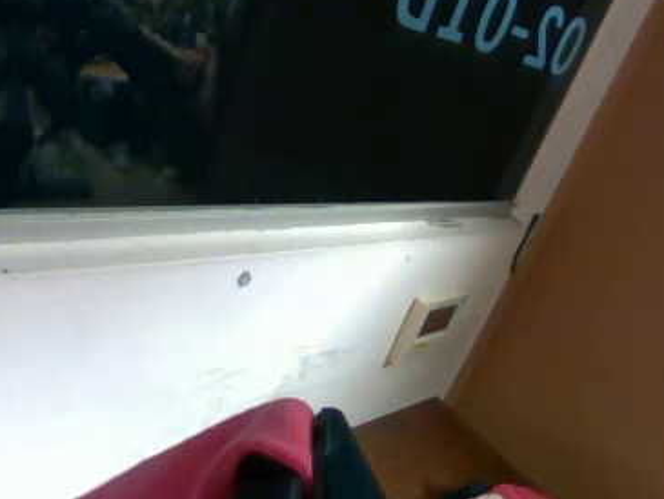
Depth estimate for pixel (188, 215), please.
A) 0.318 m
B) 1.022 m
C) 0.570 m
C)
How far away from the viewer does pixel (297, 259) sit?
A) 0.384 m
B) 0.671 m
B)
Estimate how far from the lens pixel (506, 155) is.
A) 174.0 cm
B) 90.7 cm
B)
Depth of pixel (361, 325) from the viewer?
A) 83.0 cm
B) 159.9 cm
A)
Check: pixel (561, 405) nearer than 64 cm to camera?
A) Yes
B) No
B)
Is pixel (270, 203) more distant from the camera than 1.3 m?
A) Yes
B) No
B)
